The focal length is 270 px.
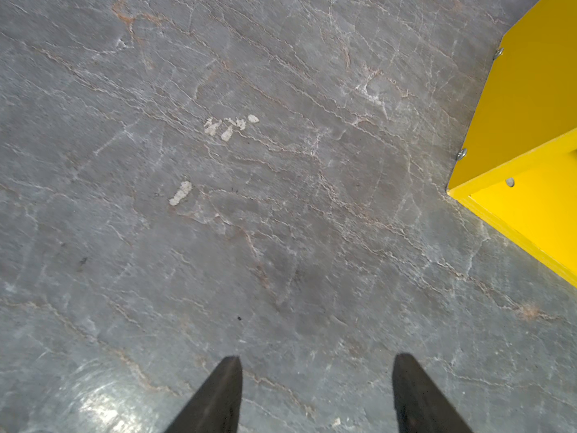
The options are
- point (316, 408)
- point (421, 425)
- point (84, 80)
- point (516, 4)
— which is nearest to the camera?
point (421, 425)

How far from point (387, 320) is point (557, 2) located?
0.28m

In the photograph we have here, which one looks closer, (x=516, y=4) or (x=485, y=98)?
(x=485, y=98)

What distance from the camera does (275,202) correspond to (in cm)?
18.7

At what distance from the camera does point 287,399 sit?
0.527ft

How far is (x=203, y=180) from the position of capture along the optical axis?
0.599 ft

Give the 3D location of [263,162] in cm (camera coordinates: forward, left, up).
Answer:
(19.2, 1.6, 3.5)

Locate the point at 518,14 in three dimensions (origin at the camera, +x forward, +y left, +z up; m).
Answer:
(0.286, -0.260, 0.213)

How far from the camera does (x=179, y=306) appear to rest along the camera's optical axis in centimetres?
16.3

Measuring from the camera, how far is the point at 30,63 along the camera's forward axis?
182 millimetres

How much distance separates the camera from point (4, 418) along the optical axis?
0.14 metres

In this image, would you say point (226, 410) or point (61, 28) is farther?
point (61, 28)

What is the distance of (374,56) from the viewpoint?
23.3 cm

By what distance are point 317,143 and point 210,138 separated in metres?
0.07

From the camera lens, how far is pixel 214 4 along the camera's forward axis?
21.5cm

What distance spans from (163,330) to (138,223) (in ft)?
0.20

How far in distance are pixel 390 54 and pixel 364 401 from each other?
25.6cm

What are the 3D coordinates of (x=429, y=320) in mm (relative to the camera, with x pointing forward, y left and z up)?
(186, -101, -69)

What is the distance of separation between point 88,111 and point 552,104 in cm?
28.2

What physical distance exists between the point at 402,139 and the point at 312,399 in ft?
0.62

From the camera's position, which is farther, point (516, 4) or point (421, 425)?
point (516, 4)

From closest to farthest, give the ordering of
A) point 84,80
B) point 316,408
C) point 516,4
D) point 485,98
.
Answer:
point 316,408 → point 84,80 → point 485,98 → point 516,4

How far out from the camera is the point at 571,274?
20.7 centimetres
